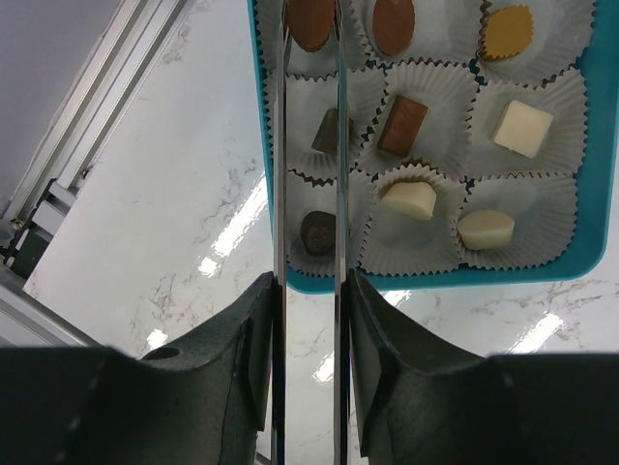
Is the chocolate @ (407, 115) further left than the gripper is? No.
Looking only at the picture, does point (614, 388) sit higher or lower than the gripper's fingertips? Lower.
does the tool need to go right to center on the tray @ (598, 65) Yes.
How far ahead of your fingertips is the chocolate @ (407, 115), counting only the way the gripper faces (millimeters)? Approx. 124 millimeters.
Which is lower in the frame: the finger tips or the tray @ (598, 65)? The finger tips.
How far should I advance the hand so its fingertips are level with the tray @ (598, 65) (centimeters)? Approx. 11.8 centimeters.
